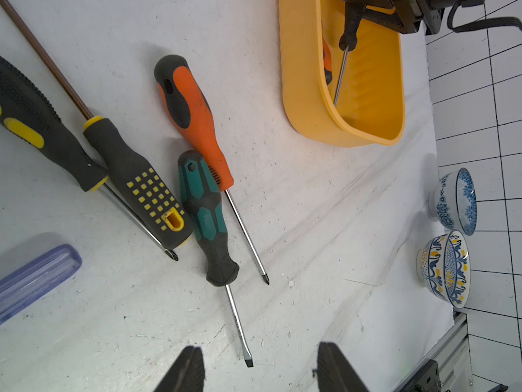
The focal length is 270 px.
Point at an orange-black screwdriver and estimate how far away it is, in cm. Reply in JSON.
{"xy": [185, 102], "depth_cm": 19.4}
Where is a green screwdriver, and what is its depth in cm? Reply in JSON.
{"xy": [201, 194], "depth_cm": 19.5}
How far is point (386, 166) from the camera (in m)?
0.437
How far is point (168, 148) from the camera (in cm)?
21.3
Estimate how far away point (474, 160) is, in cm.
58.0
